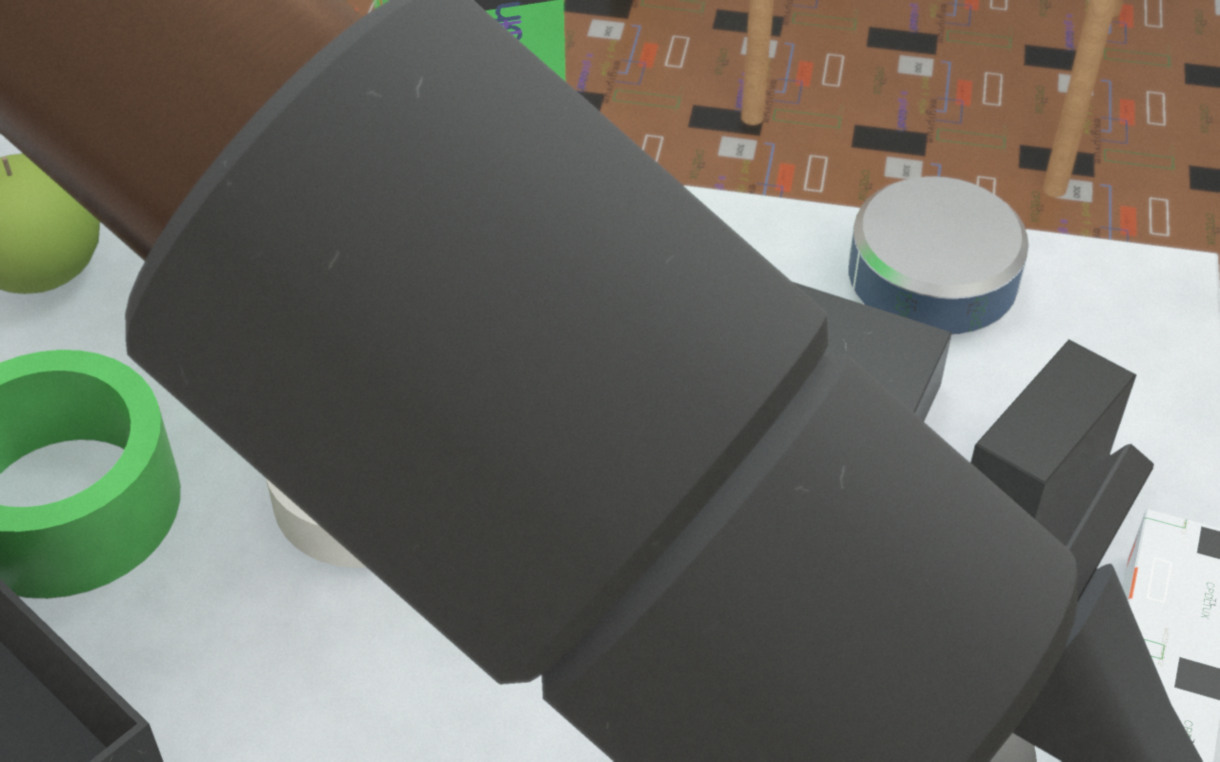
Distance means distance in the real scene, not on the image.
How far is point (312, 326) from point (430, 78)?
3.6 centimetres

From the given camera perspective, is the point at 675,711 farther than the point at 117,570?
No

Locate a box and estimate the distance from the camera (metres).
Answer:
(1055,427), 0.738 metres

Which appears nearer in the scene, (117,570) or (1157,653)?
(1157,653)

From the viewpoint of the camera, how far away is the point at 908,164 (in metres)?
2.131

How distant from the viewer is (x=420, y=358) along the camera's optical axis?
22.3 centimetres

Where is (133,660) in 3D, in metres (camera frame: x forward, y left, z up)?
(0.728, 0.198, -0.116)

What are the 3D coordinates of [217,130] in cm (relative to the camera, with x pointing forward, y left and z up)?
(23.5, 5.3, 3.4)

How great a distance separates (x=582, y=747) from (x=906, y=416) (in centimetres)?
47.8

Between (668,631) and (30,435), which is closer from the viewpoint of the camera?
(668,631)

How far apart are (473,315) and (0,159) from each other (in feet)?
2.259

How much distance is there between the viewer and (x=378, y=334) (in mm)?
223

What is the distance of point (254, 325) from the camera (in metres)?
0.227

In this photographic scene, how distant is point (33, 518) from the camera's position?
2.352 feet

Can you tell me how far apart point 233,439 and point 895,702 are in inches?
3.82

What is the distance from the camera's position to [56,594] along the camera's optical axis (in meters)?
0.747

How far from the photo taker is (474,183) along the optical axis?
0.226m

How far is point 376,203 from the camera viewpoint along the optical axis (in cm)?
22.3
